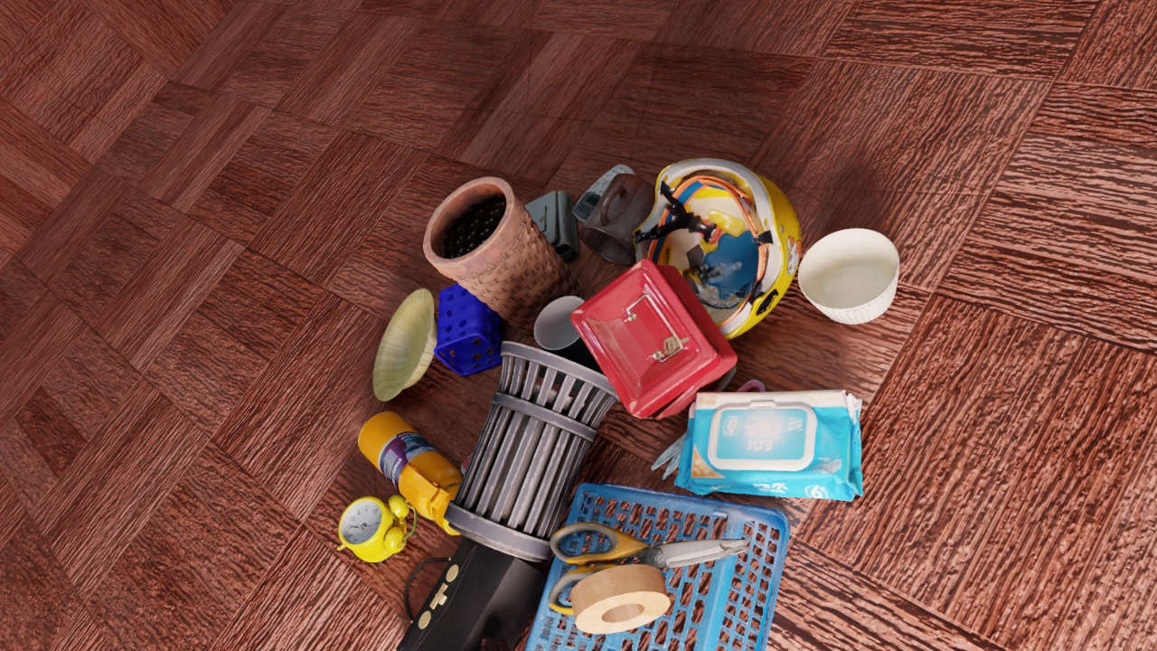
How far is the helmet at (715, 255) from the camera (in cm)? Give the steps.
Opposite edges: (657, 176), (786, 291)
True span across the view ≈ 22.0 cm
Apparent span = sqrt((786 - 657)^2 + (291 - 176)^2) = 173 px
Focal length ≈ 830 px
Depth = focal length * true span / apparent span = 830 * 22.0 / 173 = 105.5 cm
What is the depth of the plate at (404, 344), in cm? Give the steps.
Opposite edges: (427, 288), (385, 401)
True span across the view ≈ 18.8 cm
Apparent span = sqrt((427 - 385)^2 + (401 - 288)^2) = 121 px
Depth = focal length * true span / apparent span = 830 * 18.8 / 121 = 129.0 cm
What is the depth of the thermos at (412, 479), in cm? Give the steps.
Opposite edges: (357, 442), (459, 534)
True span across the view ≈ 18.7 cm
Apparent span = sqrt((459 - 357)^2 + (534 - 442)^2) = 137 px
Depth = focal length * true span / apparent span = 830 * 18.7 / 137 = 113.3 cm
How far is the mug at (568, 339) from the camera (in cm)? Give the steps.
Opposite edges: (576, 296), (576, 362)
True span across the view ≈ 9.1 cm
Apparent span = 362 - 296 = 66 px
Depth = focal length * true span / apparent span = 830 * 9.1 / 66 = 114.4 cm
